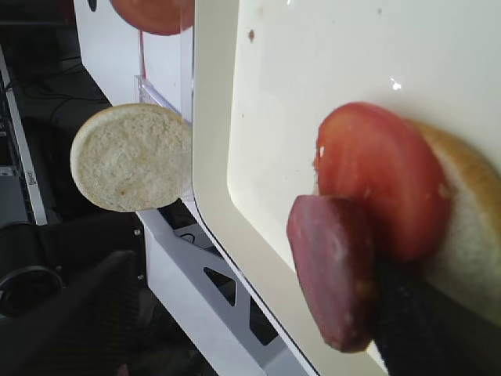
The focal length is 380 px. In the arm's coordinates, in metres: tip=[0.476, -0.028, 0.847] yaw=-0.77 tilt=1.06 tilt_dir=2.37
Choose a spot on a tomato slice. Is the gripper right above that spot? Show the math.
Tomato slice: pixel (391, 176)
Spot straight below the gripper: (305, 263)
Gap right in the picture ≈ 0.010 m
Gap up in the picture ≈ 0.030 m
Picture right, in the arm's axes = (cos(yaw), sin(yaw)) = (cos(-0.77), sin(-0.77)) = (0.718, -0.696)
Picture up, in the arm's axes = (-sin(yaw), cos(yaw)) = (0.696, 0.718)
Move = gap right × picture right + gap up × picture up = 0.010 × (0.718, -0.696) + 0.030 × (0.696, 0.718) = (0.028, 0.015) m
Goal = tip + move = (0.476, -0.028) + (0.028, 0.015) = (0.504, -0.013) m
Length of the move = √(0.028² + 0.015²) = 0.032 m
Lined up (within 0.02 m)? 0.032 ≥ 0.02, so no
